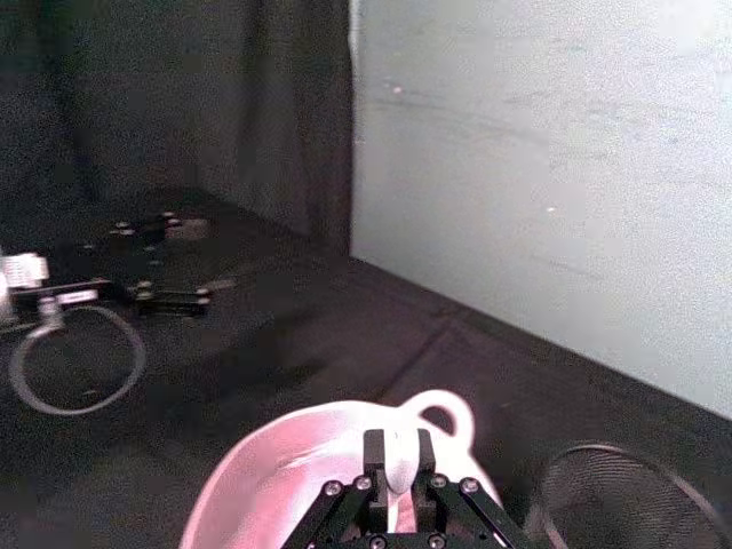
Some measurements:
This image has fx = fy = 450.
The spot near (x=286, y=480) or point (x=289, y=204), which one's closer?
Between point (x=289, y=204) and the spot near (x=286, y=480), the lens is nearest to the spot near (x=286, y=480).
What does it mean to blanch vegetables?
Boil briefly, then cool in ice water
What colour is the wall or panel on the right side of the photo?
Light grey
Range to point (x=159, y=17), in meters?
From where the picture was taken, point (x=159, y=17) is about 0.706 m away.
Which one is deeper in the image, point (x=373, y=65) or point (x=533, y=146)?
Of point (x=533, y=146) and point (x=373, y=65), the more remote from the camera is point (x=373, y=65).
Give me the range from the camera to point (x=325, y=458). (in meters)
Point (x=325, y=458) is at a depth of 0.321 m.
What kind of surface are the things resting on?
They are on a dark, nearly black surface.
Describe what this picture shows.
A black gripper holds a pale, spoon-like utensil over a pinkish-white container with a loop handle, with a dark mesh container to the right and another robot arm off to the left.
